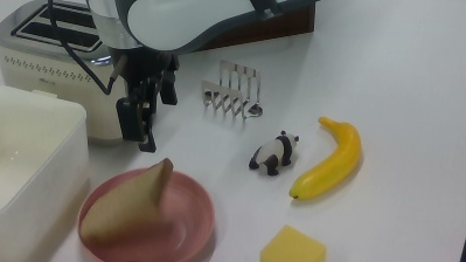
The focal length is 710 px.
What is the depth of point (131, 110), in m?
0.852
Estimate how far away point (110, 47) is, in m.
0.854
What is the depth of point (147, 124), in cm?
89.1
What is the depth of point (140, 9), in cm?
66.8
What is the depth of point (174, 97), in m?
0.979
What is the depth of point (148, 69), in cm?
85.3
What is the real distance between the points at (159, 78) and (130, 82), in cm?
6.1
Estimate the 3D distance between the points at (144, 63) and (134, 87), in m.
0.040
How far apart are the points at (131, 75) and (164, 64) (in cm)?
4.2
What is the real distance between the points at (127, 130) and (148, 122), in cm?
2.9
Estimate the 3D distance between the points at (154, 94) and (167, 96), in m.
0.098
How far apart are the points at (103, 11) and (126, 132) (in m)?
0.169
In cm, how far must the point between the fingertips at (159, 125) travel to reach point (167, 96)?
4.5
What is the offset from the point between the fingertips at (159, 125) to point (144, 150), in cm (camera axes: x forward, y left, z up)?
-4.4, 2.0, -2.6
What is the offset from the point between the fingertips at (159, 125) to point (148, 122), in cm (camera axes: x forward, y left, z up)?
-6.9, 1.4, 1.3
